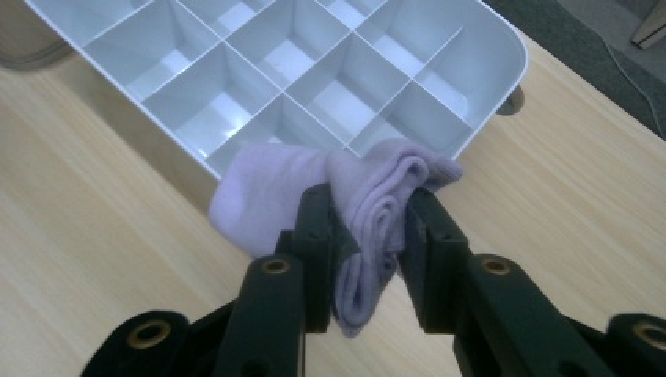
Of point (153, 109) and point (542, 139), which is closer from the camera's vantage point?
point (153, 109)

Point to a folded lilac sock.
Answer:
(354, 212)

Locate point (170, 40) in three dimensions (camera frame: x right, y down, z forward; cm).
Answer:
(-14.1, -13.0, 29.6)

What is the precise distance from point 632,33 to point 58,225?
159.9 cm

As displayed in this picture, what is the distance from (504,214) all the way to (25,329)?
0.378 meters

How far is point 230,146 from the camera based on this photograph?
0.242 meters

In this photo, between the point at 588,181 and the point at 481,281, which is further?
the point at 588,181

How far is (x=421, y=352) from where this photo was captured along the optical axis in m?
0.261

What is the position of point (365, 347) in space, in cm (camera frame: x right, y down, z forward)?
(2.5, 12.0, 25.7)

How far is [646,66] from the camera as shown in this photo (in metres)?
1.105

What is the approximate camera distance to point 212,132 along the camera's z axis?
11.36 inches

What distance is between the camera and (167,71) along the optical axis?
30.2 centimetres

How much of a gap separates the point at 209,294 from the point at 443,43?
0.951ft

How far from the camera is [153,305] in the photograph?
0.249 metres

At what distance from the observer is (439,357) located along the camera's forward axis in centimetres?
26.1

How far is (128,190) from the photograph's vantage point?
0.270 metres

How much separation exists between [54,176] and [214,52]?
0.160 m

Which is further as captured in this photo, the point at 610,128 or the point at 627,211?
the point at 610,128
